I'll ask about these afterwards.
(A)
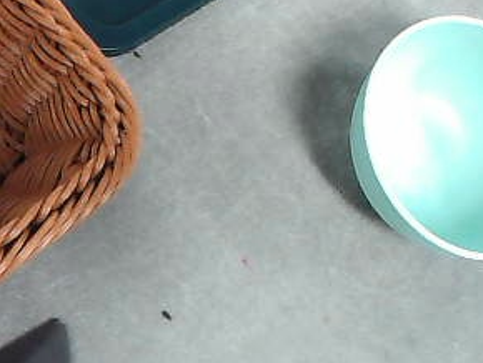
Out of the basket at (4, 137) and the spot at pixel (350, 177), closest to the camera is the basket at (4, 137).
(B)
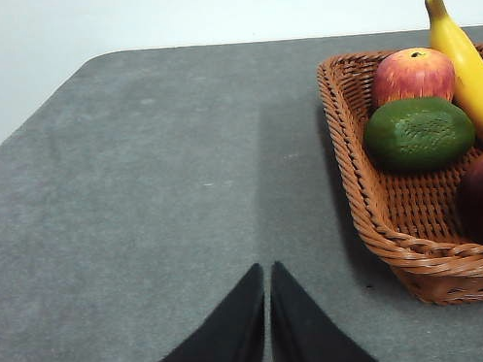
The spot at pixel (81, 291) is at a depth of 0.29 m.
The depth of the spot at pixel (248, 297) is 0.10 m.
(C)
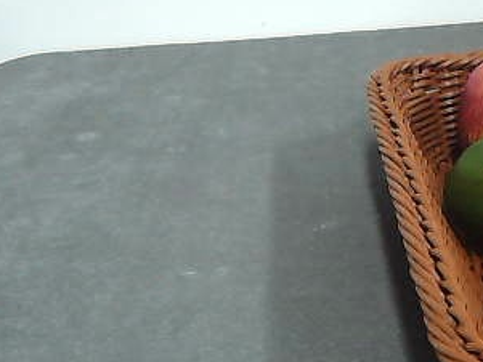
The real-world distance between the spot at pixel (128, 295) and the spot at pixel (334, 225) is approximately 0.12 m.
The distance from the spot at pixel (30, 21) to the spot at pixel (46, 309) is 0.43 m.
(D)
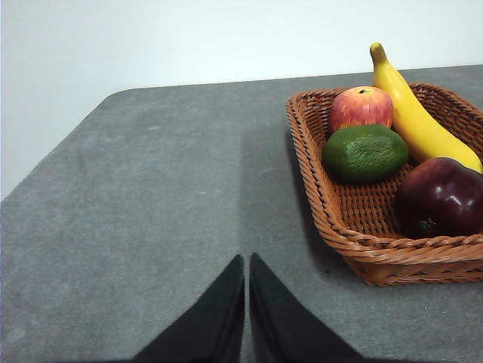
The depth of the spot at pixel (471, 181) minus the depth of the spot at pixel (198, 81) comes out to -0.46 m.
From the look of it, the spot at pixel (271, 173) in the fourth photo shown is 0.40 m from the camera.
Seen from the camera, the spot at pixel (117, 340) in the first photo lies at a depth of 0.34 m.
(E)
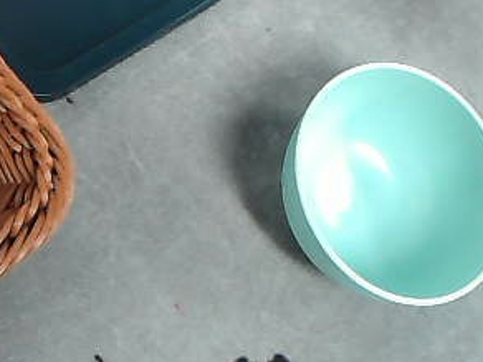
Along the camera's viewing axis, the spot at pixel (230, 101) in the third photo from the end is 0.59 m out.
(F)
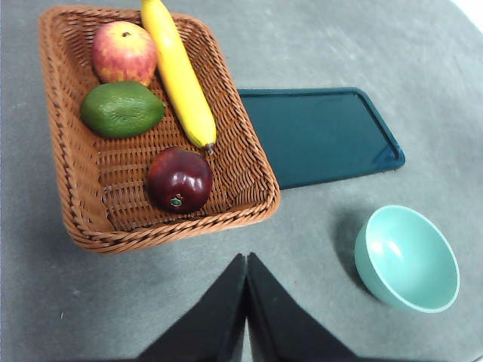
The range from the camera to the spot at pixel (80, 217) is 0.27 m.
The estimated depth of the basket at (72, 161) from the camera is 0.29 m.
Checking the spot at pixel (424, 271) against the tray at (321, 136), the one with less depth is the spot at pixel (424, 271).
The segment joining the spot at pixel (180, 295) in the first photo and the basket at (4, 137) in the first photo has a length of 0.10 m.
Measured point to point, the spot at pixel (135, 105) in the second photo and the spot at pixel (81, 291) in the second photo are 0.29 m apart.
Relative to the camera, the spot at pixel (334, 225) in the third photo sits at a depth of 0.40 m.
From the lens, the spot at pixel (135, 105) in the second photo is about 0.53 m away.
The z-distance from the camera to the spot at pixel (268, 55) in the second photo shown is 0.65 m.
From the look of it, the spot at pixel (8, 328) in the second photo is 0.27 m from the camera.
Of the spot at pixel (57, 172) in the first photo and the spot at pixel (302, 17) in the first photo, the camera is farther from the spot at pixel (302, 17) in the first photo.
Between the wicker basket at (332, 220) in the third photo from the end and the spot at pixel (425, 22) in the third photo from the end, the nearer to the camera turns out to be the wicker basket at (332, 220) in the third photo from the end.
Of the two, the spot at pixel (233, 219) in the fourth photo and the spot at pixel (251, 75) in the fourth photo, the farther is the spot at pixel (251, 75) in the fourth photo.
